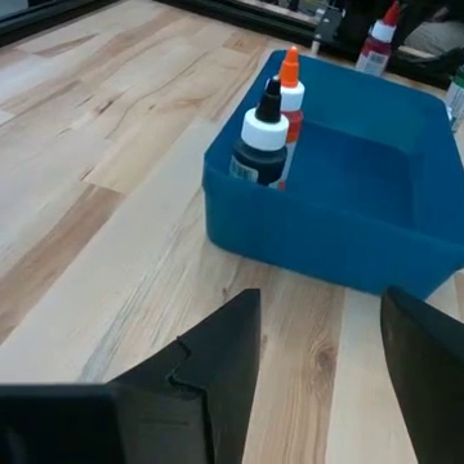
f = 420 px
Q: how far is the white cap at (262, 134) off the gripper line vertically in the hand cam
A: Up: 28 millimeters
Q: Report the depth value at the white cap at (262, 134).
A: 244 millimeters
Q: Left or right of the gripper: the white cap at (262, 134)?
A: Left
